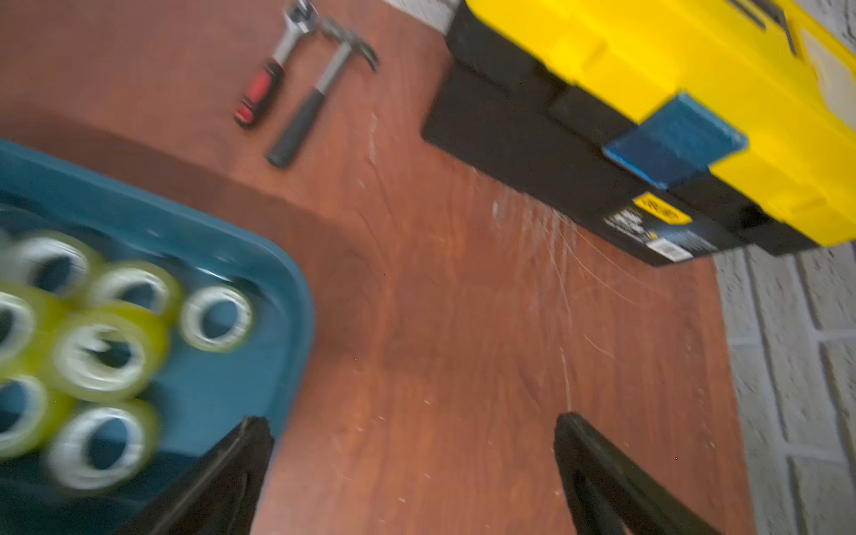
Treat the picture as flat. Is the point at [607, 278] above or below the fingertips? In the picture, the point at [607, 278] is above the fingertips.
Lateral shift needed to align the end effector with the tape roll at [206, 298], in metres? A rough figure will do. 0.14 metres left.
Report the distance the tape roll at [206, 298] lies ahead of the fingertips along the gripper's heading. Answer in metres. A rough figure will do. 0.10 metres or so.
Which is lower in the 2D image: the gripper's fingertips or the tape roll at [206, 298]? The gripper's fingertips are lower in the 2D image.
